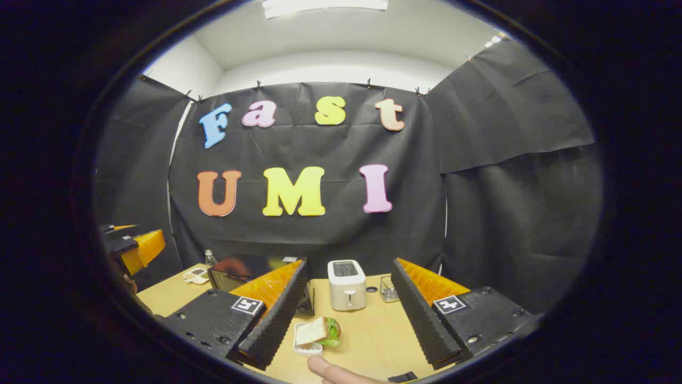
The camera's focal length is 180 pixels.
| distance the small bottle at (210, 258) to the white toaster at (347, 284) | 55.1 centimetres |
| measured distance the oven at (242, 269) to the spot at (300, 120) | 95.3 centimetres |
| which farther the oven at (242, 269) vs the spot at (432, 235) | the spot at (432, 235) |
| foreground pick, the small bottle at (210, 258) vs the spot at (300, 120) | the small bottle at (210, 258) |
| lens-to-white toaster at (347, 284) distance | 50.4 centimetres |
